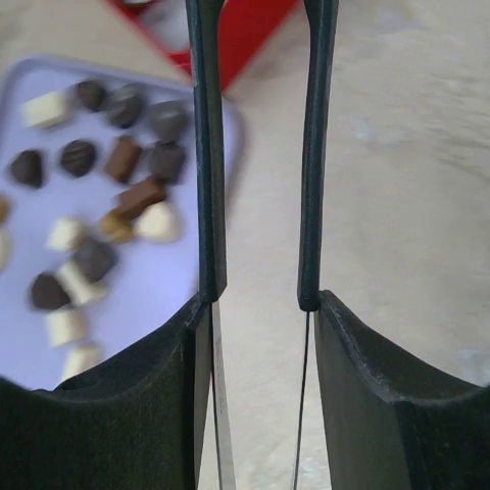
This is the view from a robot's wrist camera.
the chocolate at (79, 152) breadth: 2.5cm
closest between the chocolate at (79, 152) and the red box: the red box
